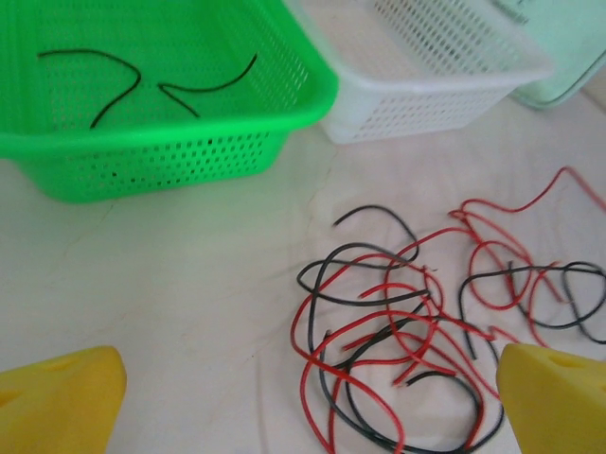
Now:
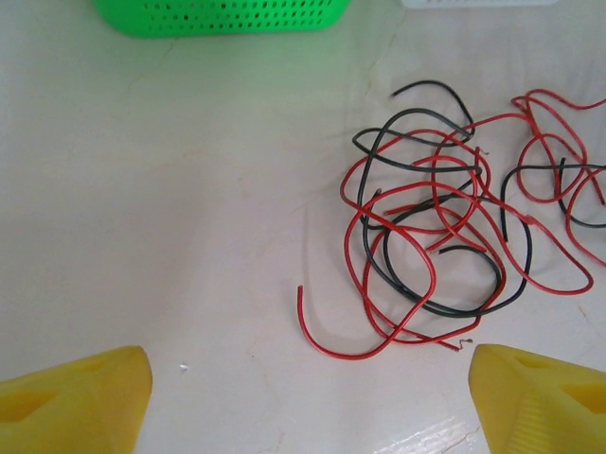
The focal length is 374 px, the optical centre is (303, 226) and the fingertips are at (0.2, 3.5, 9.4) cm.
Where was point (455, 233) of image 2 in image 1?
[420, 359]
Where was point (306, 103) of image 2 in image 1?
[249, 244]
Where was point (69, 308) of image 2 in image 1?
out of view
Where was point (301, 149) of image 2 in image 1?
[247, 293]
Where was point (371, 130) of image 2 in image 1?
[316, 263]
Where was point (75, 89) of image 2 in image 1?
[6, 262]
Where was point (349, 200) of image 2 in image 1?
[299, 349]
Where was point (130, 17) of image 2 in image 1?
[67, 186]
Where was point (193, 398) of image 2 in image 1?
out of view
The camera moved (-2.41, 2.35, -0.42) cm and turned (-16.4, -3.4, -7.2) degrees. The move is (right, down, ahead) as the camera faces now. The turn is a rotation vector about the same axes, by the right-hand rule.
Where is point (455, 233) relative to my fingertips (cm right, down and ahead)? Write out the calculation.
Same point in image 1: (420, 359)
Lens distortion: small
With the camera's turn undone = (420, 359) rotated by (16.4, 3.4, 7.2) degrees = (426, 262)
Disparity in x = 426 - 455 = -29 px
Pixels from centre = 426 - 303 = 123 px
Depth = (focal length × move right - pixels from centre × move ahead) / disparity = (374 × (-2.41) - 123 × (-0.42)) / (-29) = (-901.34 - (-51.66)) / (-29) = -849.68 / (-29) = 29.3 cm
Right of the camera = (x - centre x) × depth / focal length = (455 - 303) × 29.3 / 374 = 11.9 cm
Down from the camera = (y - centre y) × depth / focal length = (233 - 226) × 29.3 / 374 = 0.5 cm
From the fingertips = (right, down, depth) - fingertips = (11.9, 0.5, 29.3) - (0.2, 3.5, 9.4) = (11.7, -3.0, 19.9) cm
Between the fingers? no
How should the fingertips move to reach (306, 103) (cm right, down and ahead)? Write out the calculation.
Same point in image 1: (249, 244)
Lens distortion: small
With the camera's turn undone = (249, 244) rotated by (16.4, 3.4, 7.2) degrees = (275, 130)
Disparity in x = 275 - 306 = -31 px
Pixels from centre = 275 - 303 = -28 px
Depth = (focal length × move right - pixels from centre × move ahead) / disparity = (374 × (-2.41) - (-28) × (-0.42)) / (-31) = (-901.34 - 11.76) / (-31) = -913.1 / (-31) = 29.5 cm
Right of the camera = (x - centre x) × depth / focal length = (306 - 303) × 29.5 / 374 = 0.2 cm
Down from the camera = (y - centre y) × depth / focal length = (103 - 226) × 29.5 / 374 = -9.7 cm
From the fingertips = (right, down, depth) - fingertips = (0.2, -9.7, 29.5) - (0.2, 3.5, 9.4) = (0.0, -13.2, 20.1) cm
Between the fingers? no
